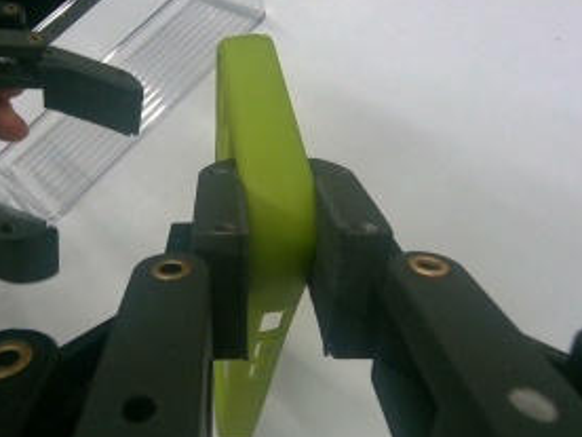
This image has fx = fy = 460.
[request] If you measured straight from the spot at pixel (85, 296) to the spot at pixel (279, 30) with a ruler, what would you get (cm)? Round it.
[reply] Looks like 26cm.
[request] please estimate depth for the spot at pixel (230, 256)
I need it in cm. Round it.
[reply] It's 7cm away.
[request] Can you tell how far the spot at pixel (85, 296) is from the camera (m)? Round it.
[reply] 0.29m from the camera.
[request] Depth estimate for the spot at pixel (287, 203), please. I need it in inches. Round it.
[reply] Estimated at 3in.
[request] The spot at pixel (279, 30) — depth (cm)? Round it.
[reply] It's roughly 38cm from the lens.
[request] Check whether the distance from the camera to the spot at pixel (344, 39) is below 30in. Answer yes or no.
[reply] yes
